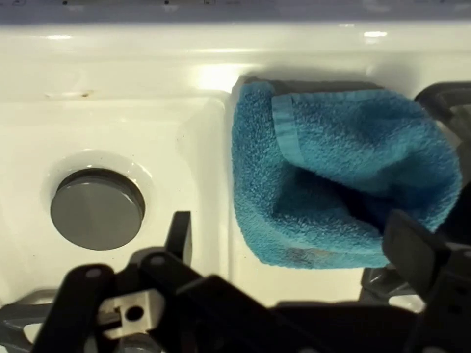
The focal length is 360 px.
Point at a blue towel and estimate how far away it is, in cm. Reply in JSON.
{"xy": [344, 157], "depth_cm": 24.5}
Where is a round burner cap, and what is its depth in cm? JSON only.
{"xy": [98, 204], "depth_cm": 31.8}
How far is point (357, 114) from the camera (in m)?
0.26
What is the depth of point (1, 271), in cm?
37.1
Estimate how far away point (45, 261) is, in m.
0.38
